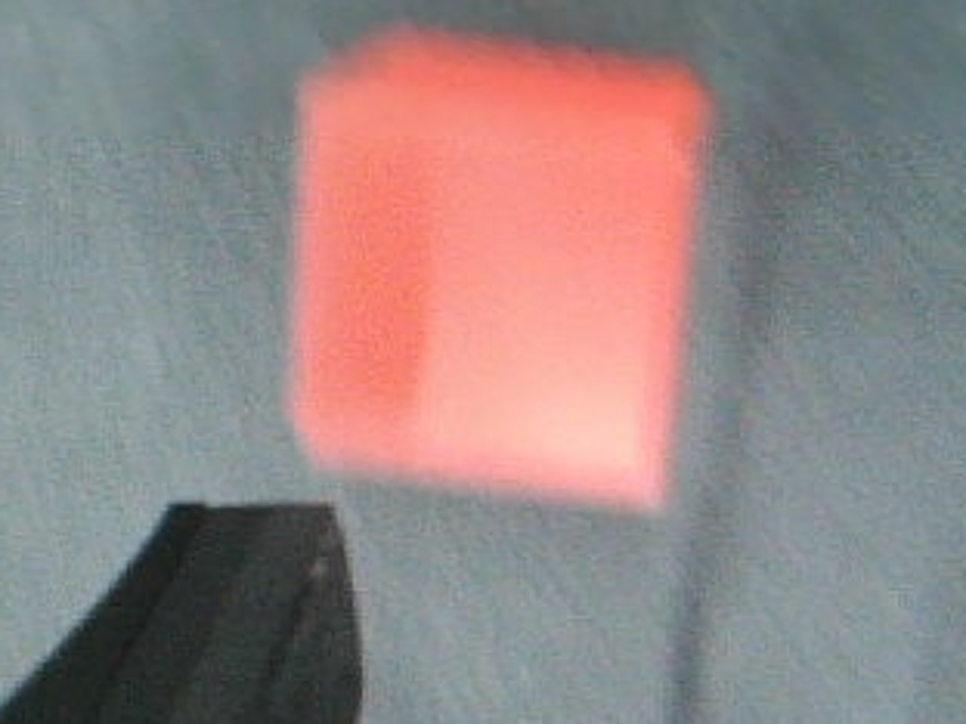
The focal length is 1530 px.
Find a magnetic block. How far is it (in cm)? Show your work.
Pixel: (500, 190)
Edge pixels: (297, 245), (685, 287)
Apparent span = √((685 − 297)² + (287 − 245)²) = 390 px
Real span ≈ 3.8 cm
Depth = focal length × real span / apparent span = 1530 × 3.8 / 390 = 14.9 cm
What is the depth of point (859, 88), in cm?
16.6
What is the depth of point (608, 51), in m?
0.166
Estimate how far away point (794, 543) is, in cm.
17.9
